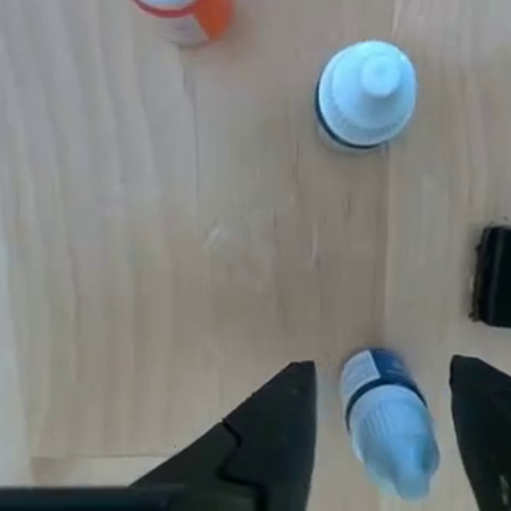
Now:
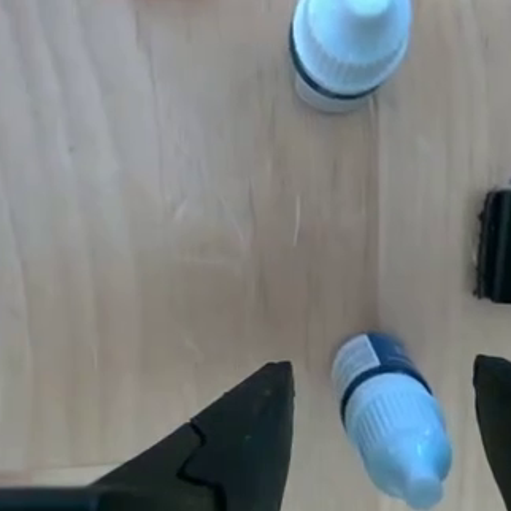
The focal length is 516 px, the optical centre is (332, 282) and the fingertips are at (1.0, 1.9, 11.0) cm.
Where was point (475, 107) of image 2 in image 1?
[475, 152]
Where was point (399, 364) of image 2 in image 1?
[397, 377]
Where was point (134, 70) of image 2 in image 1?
[179, 110]
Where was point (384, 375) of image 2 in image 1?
[384, 386]
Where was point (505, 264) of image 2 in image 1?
[497, 291]
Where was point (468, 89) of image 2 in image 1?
[469, 137]
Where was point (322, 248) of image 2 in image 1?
[336, 271]
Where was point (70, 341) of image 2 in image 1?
[111, 344]
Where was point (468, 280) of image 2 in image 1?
[465, 304]
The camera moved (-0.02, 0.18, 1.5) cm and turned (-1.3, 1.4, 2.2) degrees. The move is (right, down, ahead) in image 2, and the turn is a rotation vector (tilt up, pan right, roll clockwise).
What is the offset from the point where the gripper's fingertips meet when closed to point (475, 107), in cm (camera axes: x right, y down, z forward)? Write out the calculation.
Same point in image 1: (475, 152)
Lens distortion: small
Corrected for the turn = (475, 152) rotated by (1.3, -1.4, -2.2) degrees = (457, 135)
Parallax in y = 135 − 107 = 28 px
Pixels from centre = 135 − 282 = -147 px
Depth = (focal length × move down − pixels from centre × move ahead) / parallax = (516 × 0.18 − (-147) × 1.5) / 28 = (92.88 − (-220.5)) / 28 = 313.38 / 28 = 11.2 cm
Right of the camera = (x − centre x) × depth / focal length = (475 − 332) × 11.2 / 516 = 3.1 cm
Down from the camera = (y − centre y) × depth / focal length = (107 − 282) × 11.2 / 516 = -3.8 cm
Offset = (right, down, depth) − fingertips = (3.1, -3.8, 11.2) − (1.0, 1.9, 11.0) = (2.1, -5.7, 0.2) cm
Would the fingertips close on that exact spot? no
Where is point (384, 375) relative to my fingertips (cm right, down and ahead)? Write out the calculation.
Same point in image 1: (384, 386)
Lens distortion: small
Corrected for the turn = (384, 386) rotated by (1.3, -1.4, -2.2) degrees = (375, 372)
Parallax in x = 375 − 384 = -9 px, too small to triangulate
Depth by eye ≈ 9.5 cm
Right of the camera = (x − centre x) × depth / focal length = (384 − 332) × 9.5 / 516 = 1.0 cm
Down from the camera = (y − centre y) × depth / focal length = (375 − 282) × 9.5 / 516 = 1.7 cm
Offset = (right, down, depth) − fingertips = (1.0, 1.7, 9.5) − (1.0, 1.9, 11.0) = (0.0, -0.2, -1.5) cm
Would the fingertips close on that exact spot? yes
